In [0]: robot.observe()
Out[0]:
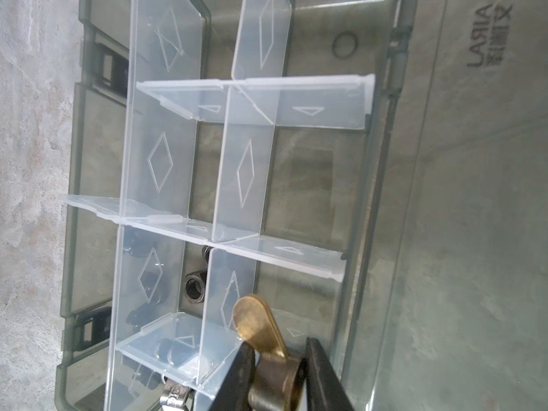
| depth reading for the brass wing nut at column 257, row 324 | 95 millimetres |
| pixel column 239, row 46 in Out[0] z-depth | 120 millimetres |
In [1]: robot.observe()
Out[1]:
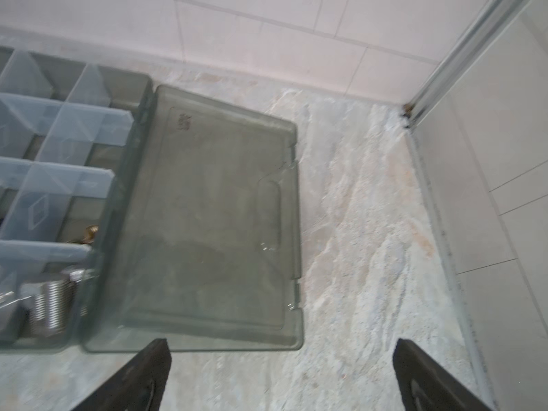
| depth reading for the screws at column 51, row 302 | 194 millimetres |
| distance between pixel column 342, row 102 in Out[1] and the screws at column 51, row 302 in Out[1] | 482 millimetres |
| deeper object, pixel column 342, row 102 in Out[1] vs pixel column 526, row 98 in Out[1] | pixel column 342, row 102 in Out[1] |
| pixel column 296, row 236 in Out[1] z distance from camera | 304 millimetres |
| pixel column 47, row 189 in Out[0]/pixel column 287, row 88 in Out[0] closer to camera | pixel column 287, row 88 in Out[0] |
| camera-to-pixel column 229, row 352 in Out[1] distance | 234 millimetres |
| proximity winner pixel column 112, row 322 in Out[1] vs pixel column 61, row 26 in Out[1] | pixel column 112, row 322 in Out[1] |
